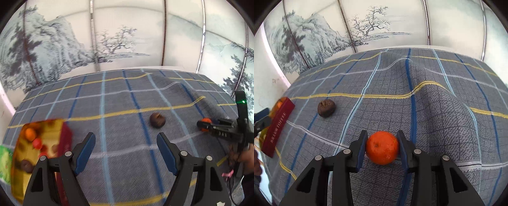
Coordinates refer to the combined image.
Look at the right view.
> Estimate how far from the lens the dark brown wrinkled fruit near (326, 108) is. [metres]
0.171 metres.
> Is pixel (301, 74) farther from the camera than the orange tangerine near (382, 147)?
Yes.
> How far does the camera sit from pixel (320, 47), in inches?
21.2 inches.
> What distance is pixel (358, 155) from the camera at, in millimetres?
75 millimetres.
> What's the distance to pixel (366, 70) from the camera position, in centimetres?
27.9 centimetres.
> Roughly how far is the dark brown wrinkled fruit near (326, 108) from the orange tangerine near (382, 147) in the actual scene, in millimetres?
139 millimetres.
